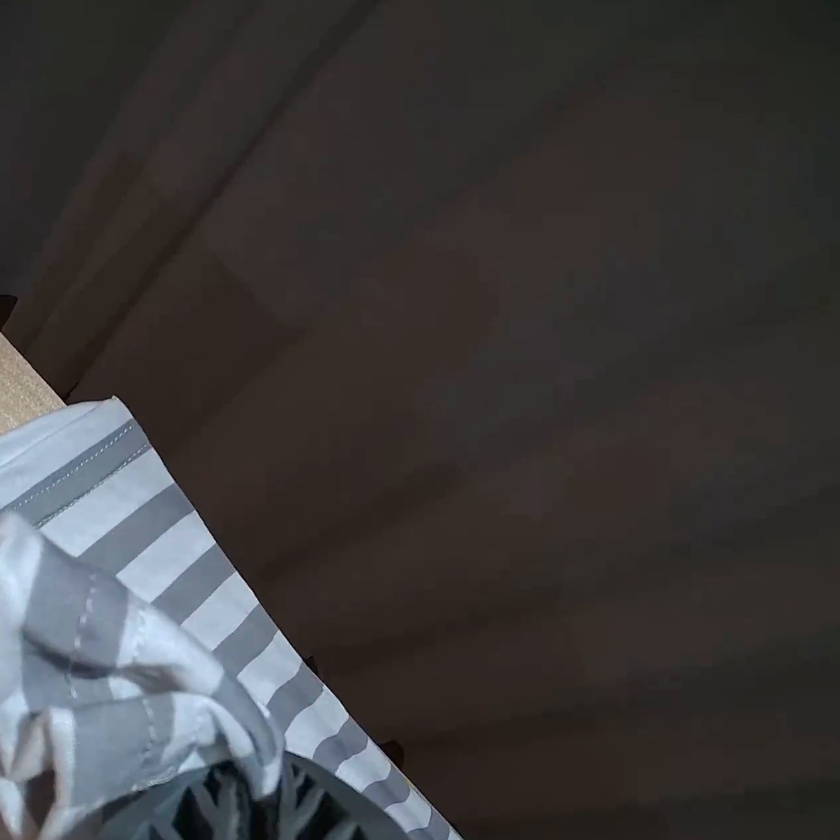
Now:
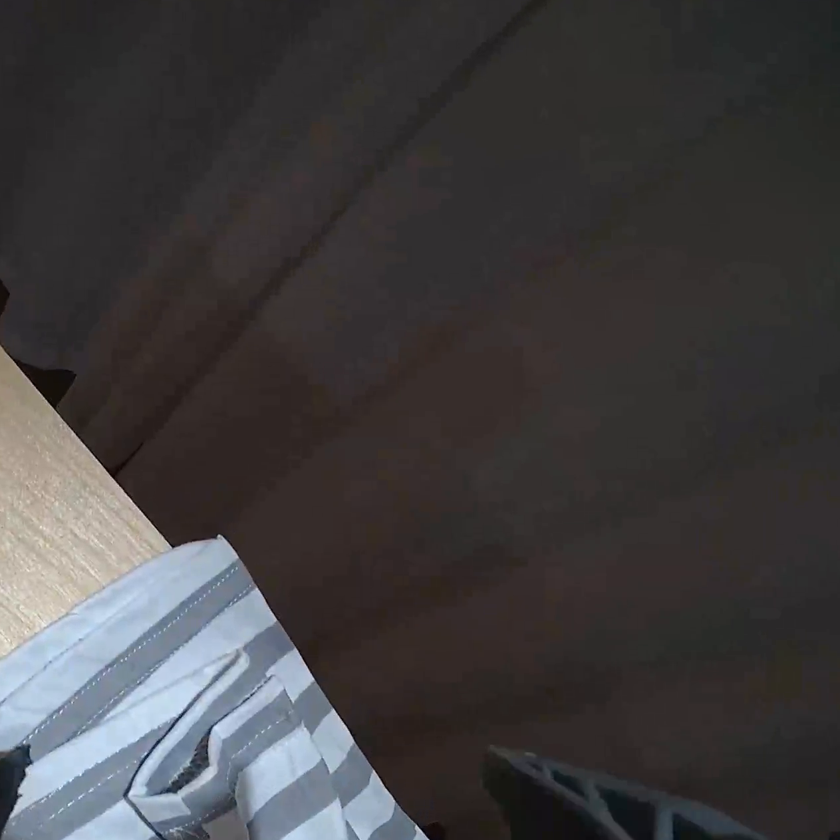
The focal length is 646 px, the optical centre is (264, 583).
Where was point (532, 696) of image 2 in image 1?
[480, 612]
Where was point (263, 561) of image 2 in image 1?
[212, 480]
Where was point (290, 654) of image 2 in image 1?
[198, 523]
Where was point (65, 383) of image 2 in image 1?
[8, 306]
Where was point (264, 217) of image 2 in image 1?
[200, 126]
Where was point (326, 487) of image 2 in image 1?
[273, 407]
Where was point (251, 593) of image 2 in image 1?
[145, 455]
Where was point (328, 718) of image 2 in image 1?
[231, 582]
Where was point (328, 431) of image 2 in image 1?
[272, 348]
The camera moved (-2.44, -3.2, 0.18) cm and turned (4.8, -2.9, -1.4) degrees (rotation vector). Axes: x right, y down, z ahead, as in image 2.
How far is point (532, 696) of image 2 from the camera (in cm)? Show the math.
Match in image 1: (480, 612)
Lens distortion: small
With the camera's turn undone = (480, 612) rotated by (-4.8, 2.9, 1.4) degrees = (517, 673)
Disparity in y = 673 − 696 = -23 px
Pixels from centre = 673 − 583 = 90 px
Depth = (focal length × move down − pixels from centre × move ahead) / disparity = (646 × (-3.2) − 90 × 0.18) / (-23) = (-2067.2 − 16.2) / (-23) = -2083.4 / (-23) = 90.6 cm
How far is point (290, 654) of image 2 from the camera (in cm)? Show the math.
Match in image 1: (198, 523)
Lens distortion: small
With the camera's turn undone = (198, 523) rotated by (-4.8, 2.9, 1.4) degrees = (232, 576)
Disparity in y = 576 − 654 = -78 px
Pixels from centre = 576 − 583 = -7 px
Depth = (focal length × move down − pixels from centre × move ahead) / disparity = (646 × (-3.2) − (-7) × 0.18) / (-78) = (-2067.2 − (-1.26)) / (-78) = -2065.94 / (-78) = 26.5 cm
